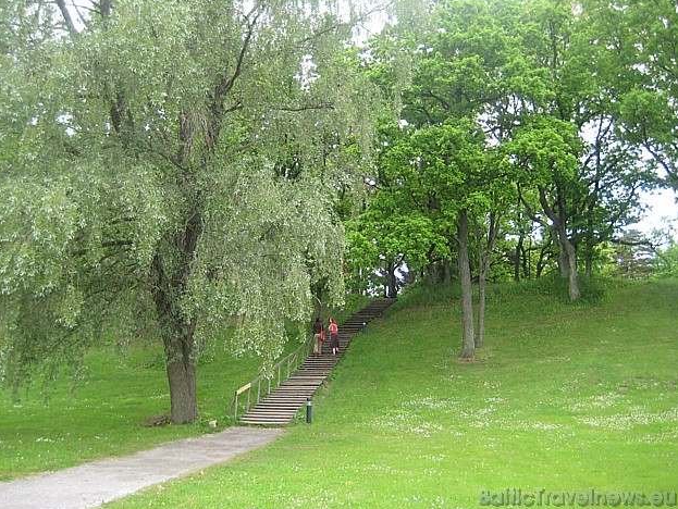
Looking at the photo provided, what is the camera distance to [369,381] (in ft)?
88.3

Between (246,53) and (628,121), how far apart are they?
1975cm

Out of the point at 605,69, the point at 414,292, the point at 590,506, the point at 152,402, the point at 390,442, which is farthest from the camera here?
the point at 414,292

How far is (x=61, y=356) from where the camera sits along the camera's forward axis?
16.8m

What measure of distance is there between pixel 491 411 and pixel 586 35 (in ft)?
69.7

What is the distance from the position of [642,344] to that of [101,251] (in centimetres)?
2433

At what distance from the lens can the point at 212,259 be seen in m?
16.2

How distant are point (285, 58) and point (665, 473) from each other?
49.5 ft

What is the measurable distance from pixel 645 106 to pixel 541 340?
39.8 ft

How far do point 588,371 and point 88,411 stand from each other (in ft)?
65.8

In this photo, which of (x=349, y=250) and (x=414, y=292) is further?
(x=414, y=292)

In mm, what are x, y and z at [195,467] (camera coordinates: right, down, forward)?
(-3319, 4917, 13983)

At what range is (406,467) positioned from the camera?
13.5 metres

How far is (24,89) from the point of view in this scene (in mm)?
14198

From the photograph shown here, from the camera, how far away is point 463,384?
25.0m

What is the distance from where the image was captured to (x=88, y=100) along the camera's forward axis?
1563cm

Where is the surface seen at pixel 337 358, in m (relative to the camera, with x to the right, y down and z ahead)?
(-0.05, 5.22, 30.40)

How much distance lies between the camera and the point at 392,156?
90.6 feet

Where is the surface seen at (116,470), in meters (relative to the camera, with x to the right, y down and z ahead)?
(-5.00, 4.86, 13.62)

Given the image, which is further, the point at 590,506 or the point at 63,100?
the point at 63,100

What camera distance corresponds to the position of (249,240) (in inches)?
634

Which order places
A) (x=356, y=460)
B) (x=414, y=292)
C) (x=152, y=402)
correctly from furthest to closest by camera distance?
(x=414, y=292)
(x=152, y=402)
(x=356, y=460)

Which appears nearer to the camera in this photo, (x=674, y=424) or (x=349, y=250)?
(x=674, y=424)
